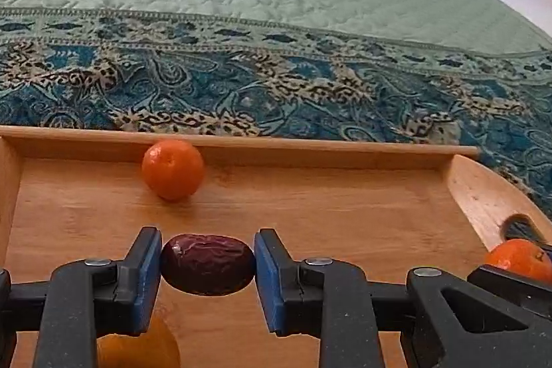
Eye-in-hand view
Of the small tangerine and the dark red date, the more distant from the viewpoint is the small tangerine.
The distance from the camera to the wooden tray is 30.5cm.
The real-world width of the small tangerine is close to 3.6cm.
